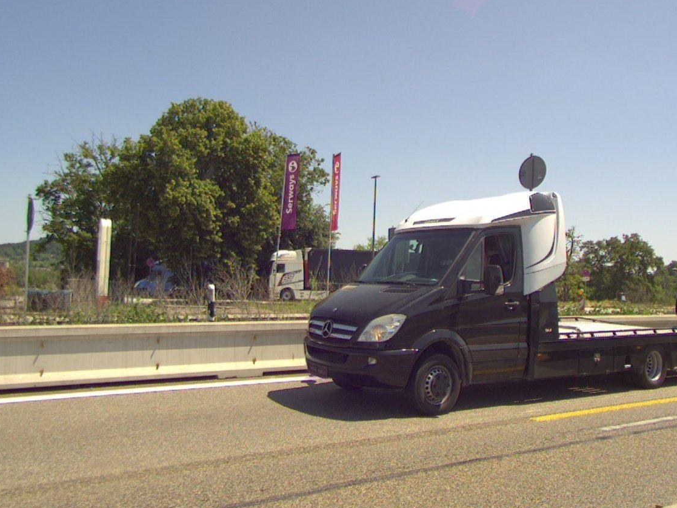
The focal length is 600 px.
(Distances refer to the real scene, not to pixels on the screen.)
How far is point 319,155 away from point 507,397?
4562 cm

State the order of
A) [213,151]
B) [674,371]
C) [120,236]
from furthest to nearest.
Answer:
[120,236] > [213,151] > [674,371]

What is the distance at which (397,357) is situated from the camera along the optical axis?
694cm

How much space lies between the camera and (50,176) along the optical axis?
5190 centimetres

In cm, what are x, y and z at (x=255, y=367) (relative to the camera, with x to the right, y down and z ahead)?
(-128, 167, 905)

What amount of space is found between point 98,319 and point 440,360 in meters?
5.29

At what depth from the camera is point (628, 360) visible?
353 inches

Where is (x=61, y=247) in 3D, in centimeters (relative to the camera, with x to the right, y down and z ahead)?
(-2207, -49, 4681)

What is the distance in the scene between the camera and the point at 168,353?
8.46 meters

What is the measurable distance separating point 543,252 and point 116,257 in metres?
45.5

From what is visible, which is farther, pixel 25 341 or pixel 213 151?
pixel 213 151

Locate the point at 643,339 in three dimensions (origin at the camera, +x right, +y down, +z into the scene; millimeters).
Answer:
(4594, 1245, 9134)

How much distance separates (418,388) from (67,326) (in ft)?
15.6

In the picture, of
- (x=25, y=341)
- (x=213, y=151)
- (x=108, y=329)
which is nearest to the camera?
(x=25, y=341)

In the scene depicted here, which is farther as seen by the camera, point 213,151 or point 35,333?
point 213,151

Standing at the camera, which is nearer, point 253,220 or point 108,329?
point 108,329

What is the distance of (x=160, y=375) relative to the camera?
27.8 ft

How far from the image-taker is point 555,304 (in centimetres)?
800

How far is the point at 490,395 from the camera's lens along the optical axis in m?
7.86

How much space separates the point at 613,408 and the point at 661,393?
1.53m

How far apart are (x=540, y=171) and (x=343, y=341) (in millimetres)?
8559

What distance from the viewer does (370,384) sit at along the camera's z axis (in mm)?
8239

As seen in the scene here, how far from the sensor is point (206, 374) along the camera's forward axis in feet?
28.8
